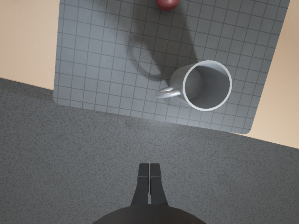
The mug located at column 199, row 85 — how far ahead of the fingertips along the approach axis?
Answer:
0.187 m
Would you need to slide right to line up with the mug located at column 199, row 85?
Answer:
Yes
